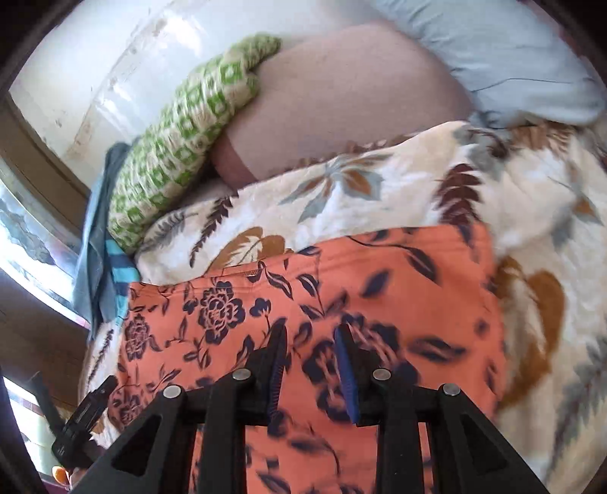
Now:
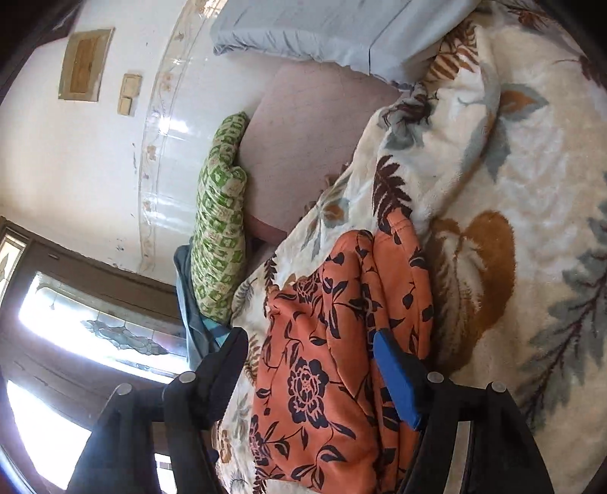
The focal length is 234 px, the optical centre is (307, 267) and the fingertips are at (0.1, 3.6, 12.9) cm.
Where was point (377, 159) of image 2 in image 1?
[452, 161]
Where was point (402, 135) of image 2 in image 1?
[483, 159]
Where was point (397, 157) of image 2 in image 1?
[479, 173]
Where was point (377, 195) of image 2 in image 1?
[447, 195]
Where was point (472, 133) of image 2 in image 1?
[561, 208]
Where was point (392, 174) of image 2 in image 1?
[471, 185]
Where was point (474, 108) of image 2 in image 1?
[562, 189]
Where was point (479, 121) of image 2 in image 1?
[567, 202]
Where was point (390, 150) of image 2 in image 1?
[471, 163]
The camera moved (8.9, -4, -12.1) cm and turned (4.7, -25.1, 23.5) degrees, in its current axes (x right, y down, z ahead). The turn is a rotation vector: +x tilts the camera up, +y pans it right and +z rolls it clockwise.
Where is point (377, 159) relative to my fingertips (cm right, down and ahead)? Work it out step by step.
Match in image 1: (452, 161)
Lens distortion: too large to triangulate
Depth ≈ 25.4 cm
Right of the camera ≈ 8.5 cm
Down from the camera ≈ -13.3 cm
From the fingertips = (right, down, depth) - fingertips = (8.5, -13.3, 25.4) - (0.1, 3.6, 12.9) = (8.4, -16.9, 12.5) cm
Between the fingers? no
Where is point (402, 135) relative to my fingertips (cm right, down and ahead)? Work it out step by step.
Match in image 1: (483, 159)
Lens distortion: too large to triangulate
Depth ≈ 23.0 cm
Right of the camera ≈ 11.4 cm
Down from the camera ≈ -15.8 cm
From the fingertips = (right, down, depth) - fingertips = (11.4, -15.8, 23.0) - (0.1, 3.6, 12.9) = (11.3, -19.4, 10.1) cm
Between the fingers? no
